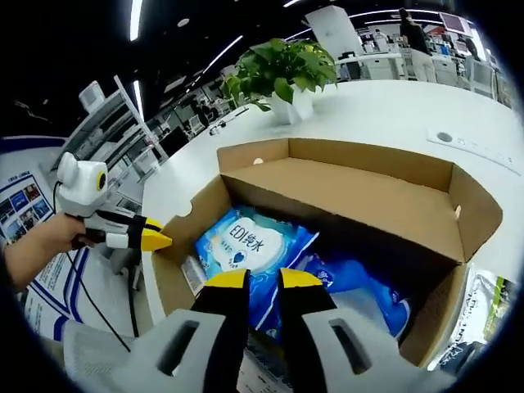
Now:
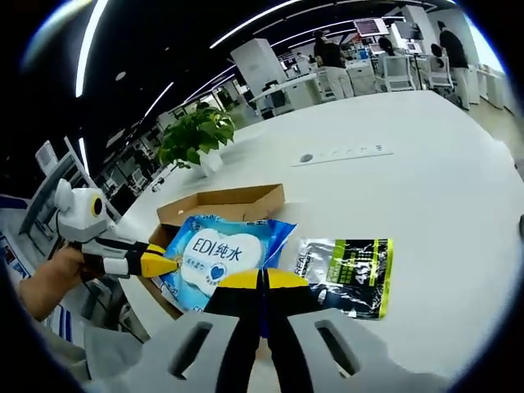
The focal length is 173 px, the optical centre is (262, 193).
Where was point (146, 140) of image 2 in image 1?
[209, 90]
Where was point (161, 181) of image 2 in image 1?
[223, 124]
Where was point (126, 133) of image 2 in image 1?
[187, 80]
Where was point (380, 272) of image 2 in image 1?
out of view
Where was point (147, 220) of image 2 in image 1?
[197, 166]
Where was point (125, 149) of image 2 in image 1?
[185, 96]
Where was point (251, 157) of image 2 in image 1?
[360, 113]
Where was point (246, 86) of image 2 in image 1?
hidden
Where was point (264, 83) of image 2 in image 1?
[340, 51]
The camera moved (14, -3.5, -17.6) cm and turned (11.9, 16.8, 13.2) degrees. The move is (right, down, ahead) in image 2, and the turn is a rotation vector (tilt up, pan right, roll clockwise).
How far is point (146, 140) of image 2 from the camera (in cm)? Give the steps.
In image 1: (209, 90)
Lens distortion: too large to triangulate
Depth by eye ≈ 523.4 cm
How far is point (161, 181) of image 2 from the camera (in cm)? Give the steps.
In image 1: (223, 124)
Lens distortion: too large to triangulate
Depth by eye ≈ 120.2 cm
